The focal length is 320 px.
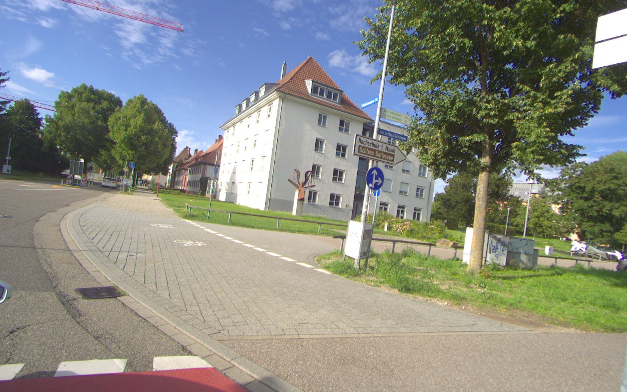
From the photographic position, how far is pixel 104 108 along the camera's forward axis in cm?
6074

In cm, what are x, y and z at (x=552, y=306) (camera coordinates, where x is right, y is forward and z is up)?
(494, 671, -204)

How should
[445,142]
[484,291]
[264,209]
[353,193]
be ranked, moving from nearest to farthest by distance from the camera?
[484,291], [445,142], [264,209], [353,193]

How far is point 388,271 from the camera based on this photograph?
756cm

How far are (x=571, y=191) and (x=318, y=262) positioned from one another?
7052 cm

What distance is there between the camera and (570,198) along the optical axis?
5923 cm

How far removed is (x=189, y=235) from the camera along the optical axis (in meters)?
10.9

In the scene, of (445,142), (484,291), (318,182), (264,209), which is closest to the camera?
(484,291)

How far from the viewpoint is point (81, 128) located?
51916mm

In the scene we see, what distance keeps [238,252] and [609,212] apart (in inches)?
2739

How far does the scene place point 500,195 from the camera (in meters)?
68.8

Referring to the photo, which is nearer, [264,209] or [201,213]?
[201,213]

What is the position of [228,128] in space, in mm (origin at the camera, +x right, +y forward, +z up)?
(-13566, 50805, 11524)

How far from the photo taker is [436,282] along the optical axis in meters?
7.67

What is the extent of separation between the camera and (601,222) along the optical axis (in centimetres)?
5674

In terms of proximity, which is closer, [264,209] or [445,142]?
[445,142]

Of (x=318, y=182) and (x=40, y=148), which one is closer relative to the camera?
(x=318, y=182)

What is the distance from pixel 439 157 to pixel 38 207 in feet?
51.0

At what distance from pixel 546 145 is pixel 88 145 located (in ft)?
208

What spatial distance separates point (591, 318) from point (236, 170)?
41.4 m

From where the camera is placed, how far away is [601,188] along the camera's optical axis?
53234 millimetres

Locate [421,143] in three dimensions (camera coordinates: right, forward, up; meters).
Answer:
(3.55, 10.72, 1.96)

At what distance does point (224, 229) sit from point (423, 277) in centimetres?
898
